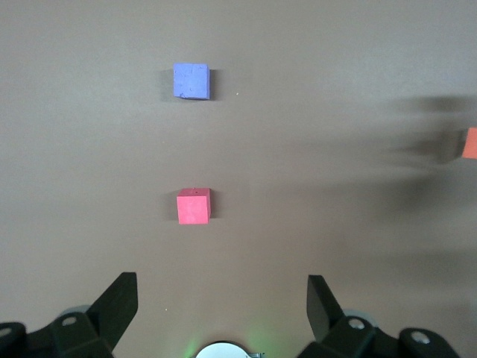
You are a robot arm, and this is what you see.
For alignment with the purple-blue cube at (x=191, y=76), the direction of travel is left.
The gap from the gripper tips to the pinkish-red cube at (x=192, y=199) is around 42.3 centimetres.
Ignoring sideways offset, the purple-blue cube at (x=191, y=76) is ahead of the fingertips along the approach axis by 38.0 centimetres.
